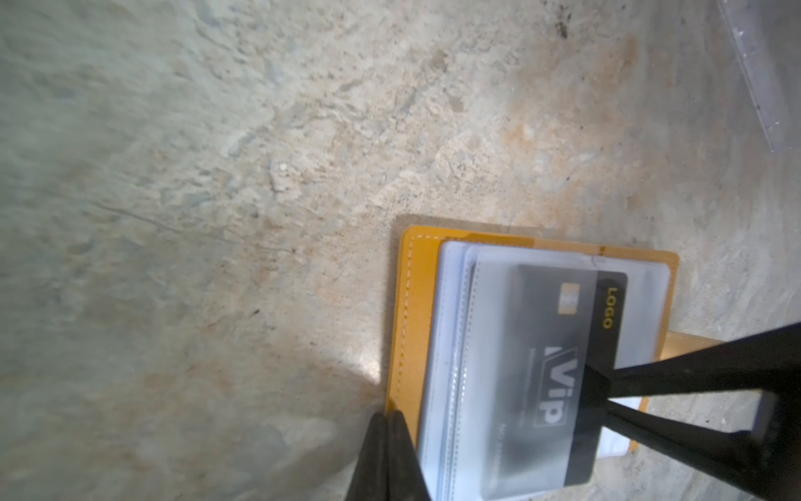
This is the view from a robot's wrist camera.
Along the gripper's pointing direction, would the black Vip credit card lie beyond a 5.2 cm advance? no
lateral/vertical alignment correction for the black Vip credit card right 7 cm / up 3 cm
